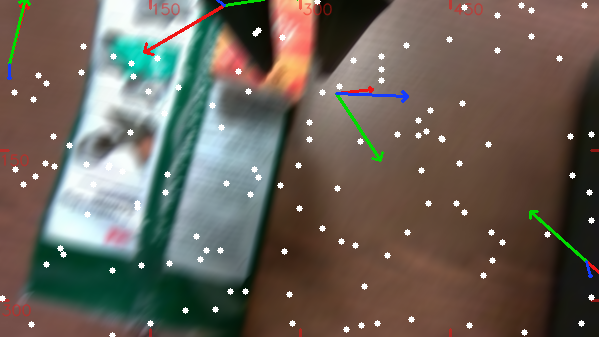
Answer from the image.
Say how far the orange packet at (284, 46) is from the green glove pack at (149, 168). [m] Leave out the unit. 0.109
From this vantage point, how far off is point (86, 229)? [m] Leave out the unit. 0.188
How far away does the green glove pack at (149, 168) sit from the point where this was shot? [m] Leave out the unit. 0.186
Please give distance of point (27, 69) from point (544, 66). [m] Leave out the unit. 0.350
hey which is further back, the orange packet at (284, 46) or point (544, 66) point (544, 66)
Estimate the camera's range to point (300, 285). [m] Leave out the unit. 0.199
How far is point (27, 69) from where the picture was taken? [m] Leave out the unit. 0.200
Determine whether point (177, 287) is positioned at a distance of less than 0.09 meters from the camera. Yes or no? No
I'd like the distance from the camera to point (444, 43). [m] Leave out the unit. 0.207
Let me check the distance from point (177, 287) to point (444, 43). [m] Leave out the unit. 0.239
